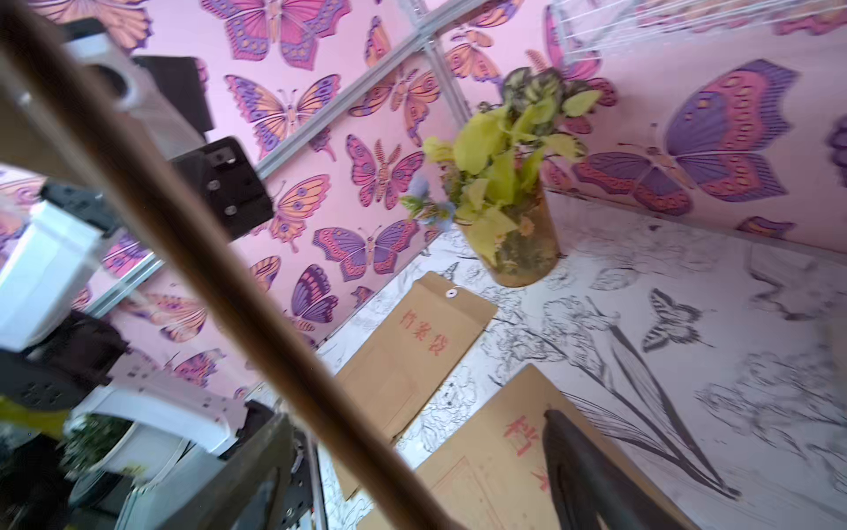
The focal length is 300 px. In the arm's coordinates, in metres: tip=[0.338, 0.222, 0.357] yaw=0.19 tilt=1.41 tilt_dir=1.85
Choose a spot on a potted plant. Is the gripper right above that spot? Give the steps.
Potted plant: pixel (501, 172)
Spot straight below the gripper: below the image
Error right in the image ≈ 0.070 m
Error up in the image ≈ 0.403 m
Image right, in the arm's axes = (cos(yaw), sin(yaw)) = (cos(0.19), sin(0.19)) = (0.982, 0.189)
Image up, in the arm's axes = (-sin(yaw), cos(yaw)) = (-0.189, 0.982)
Move = error right · image right + error up · image up = 0.070 · (0.982, 0.189) + 0.403 · (-0.189, 0.982) = (-0.007, 0.409) m
Goal = tip + move = (0.338, 0.222) + (-0.007, 0.409) = (0.331, 0.631) m
Length of the move = √((-0.007)² + 0.409²) = 0.409 m
Lined up (within 0.02 m)? 0.409 ≥ 0.02, so no
